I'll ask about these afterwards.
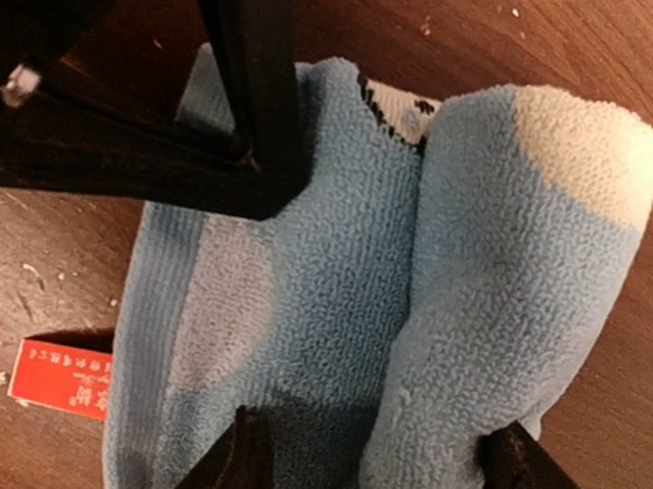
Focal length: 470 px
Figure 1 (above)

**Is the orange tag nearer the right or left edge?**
left

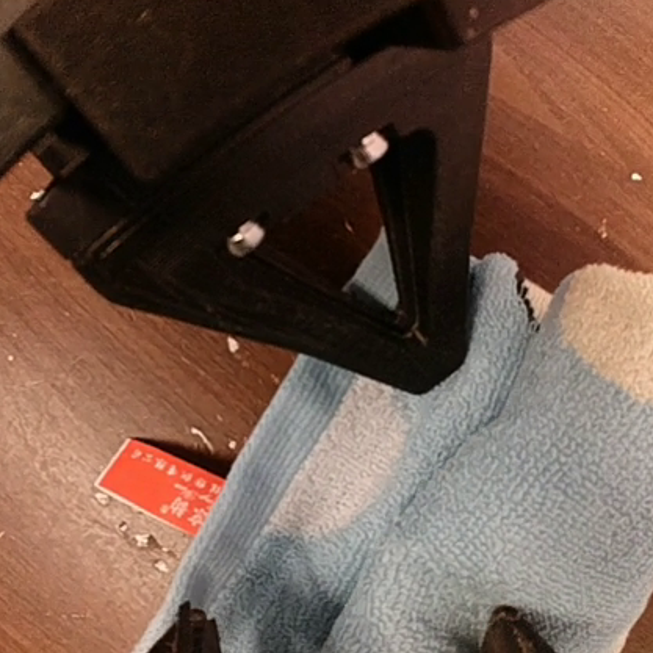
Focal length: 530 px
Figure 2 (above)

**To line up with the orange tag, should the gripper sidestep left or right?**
left

